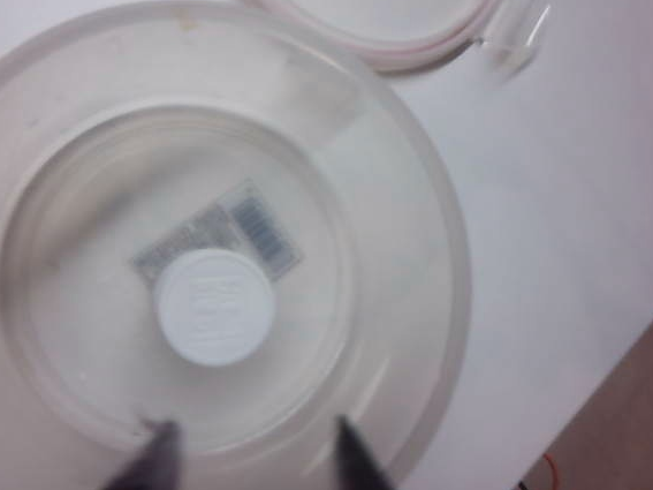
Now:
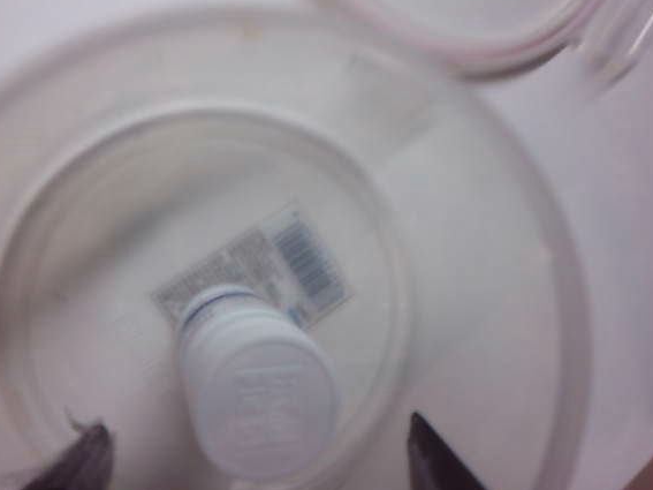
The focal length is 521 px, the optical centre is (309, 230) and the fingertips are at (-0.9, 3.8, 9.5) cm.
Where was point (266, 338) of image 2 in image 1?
[213, 255]
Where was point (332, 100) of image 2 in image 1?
[273, 94]
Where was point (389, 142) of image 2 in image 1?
[325, 129]
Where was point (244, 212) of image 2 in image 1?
[205, 190]
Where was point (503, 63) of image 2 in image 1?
[415, 61]
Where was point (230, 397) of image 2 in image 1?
[187, 300]
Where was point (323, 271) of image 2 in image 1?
[275, 238]
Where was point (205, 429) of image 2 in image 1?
[169, 326]
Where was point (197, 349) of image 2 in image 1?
[163, 276]
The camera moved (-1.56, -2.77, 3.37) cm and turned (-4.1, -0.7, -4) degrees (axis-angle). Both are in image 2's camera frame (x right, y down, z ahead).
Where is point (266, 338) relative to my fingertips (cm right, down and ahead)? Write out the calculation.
Same point in image 1: (213, 255)
Lens distortion: small
With the camera's turn undone = (213, 255) rotated by (4.1, 0.7, 4) degrees = (219, 211)
Disparity in y = 211 - 338 = -127 px
Pixels from centre = 211 - 230 = -19 px
Depth = (focal length * move down - pixels from centre * move ahead) / disparity = (521 * (-2.77) - (-19) * 3.37) / (-127) = (-1443.17 - (-64.03)) / (-127) = -1379.14 / (-127) = 10.9 cm
Right of the camera = (x - centre x) * depth / focal length = (266 - 309) * 10.9 / 521 = -0.9 cm
Down from the camera = (y - centre y) * depth / focal length = (338 - 230) * 10.9 / 521 = 2.3 cm
From the fingertips = (right, down, depth) - fingertips = (-0.9, 2.3, 10.9) - (-0.9, 3.8, 9.5) = (0.0, -1.5, 1.4) cm
Between the fingers? no
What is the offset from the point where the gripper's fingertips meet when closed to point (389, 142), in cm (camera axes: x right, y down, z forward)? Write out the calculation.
Same point in image 1: (325, 129)
Lens distortion: small
With the camera's turn undone = (325, 129) rotated by (4.1, 0.7, 4) degrees = (340, 91)
Disparity in y = 91 - 142 = -51 px
Pixels from centre = 91 - 230 = -139 px
Depth = (focal length * move down - pixels from centre * move ahead) / disparity = (521 * (-2.77) - (-139) * 3.37) / (-51) = (-1443.17 - (-468.43)) / (-51) = -974.74 / (-51) = 19.1 cm
Right of the camera = (x - centre x) * depth / focal length = (389 - 309) * 19.1 / 521 = 2.9 cm
Down from the camera = (y - centre y) * depth / focal length = (142 - 230) * 19.1 / 521 = -3.2 cm
From the fingertips = (right, down, depth) - fingertips = (2.9, -3.2, 19.1) - (-0.9, 3.8, 9.5) = (3.8, -7.0, 9.6) cm
Between the fingers? no
